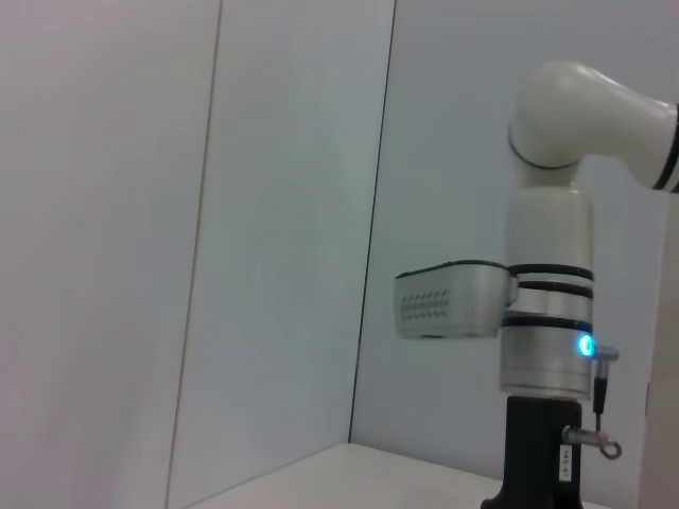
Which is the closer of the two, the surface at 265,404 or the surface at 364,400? surface at 265,404
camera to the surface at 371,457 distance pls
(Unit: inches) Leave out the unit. 35.2
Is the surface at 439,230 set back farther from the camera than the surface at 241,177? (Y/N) Y
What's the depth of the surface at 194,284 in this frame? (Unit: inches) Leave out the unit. 24.3
